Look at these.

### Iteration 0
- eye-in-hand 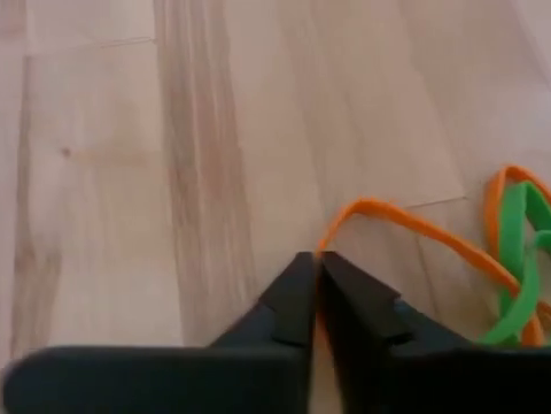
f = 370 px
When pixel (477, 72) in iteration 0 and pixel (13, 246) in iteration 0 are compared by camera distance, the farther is pixel (477, 72) in iteration 0.
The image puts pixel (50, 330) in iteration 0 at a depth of 10.3 cm.

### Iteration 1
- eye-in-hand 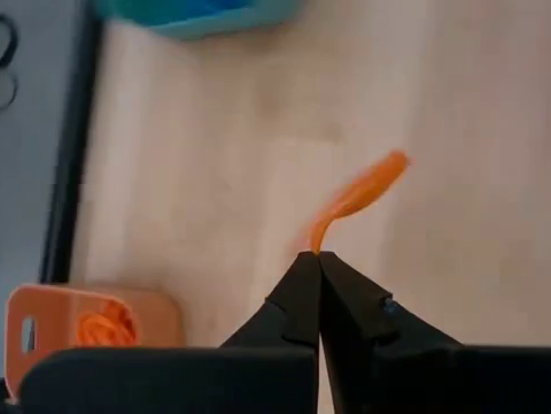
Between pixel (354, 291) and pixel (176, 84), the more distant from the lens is pixel (176, 84).
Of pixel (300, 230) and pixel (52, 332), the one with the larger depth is pixel (52, 332).
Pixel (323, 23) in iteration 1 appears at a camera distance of 27.8 cm.

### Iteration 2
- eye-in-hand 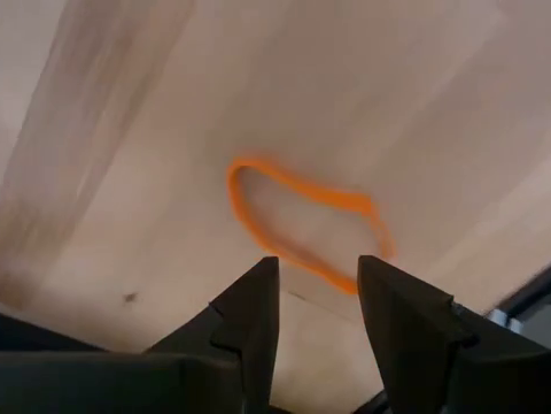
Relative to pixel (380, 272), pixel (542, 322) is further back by 6.7 cm.
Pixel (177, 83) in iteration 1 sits 33.1 cm from the camera.
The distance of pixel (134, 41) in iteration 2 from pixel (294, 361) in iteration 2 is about 14.5 cm.
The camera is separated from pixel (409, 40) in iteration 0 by 13.6 cm.
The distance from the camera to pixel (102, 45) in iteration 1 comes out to 37.1 cm.
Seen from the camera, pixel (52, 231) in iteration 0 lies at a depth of 11.2 cm.
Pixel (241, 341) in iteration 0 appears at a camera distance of 6.0 cm.
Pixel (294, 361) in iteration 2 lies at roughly 17.3 cm from the camera.
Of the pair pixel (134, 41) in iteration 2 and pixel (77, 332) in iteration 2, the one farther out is pixel (77, 332) in iteration 2.
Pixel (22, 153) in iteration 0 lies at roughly 12.1 cm from the camera.
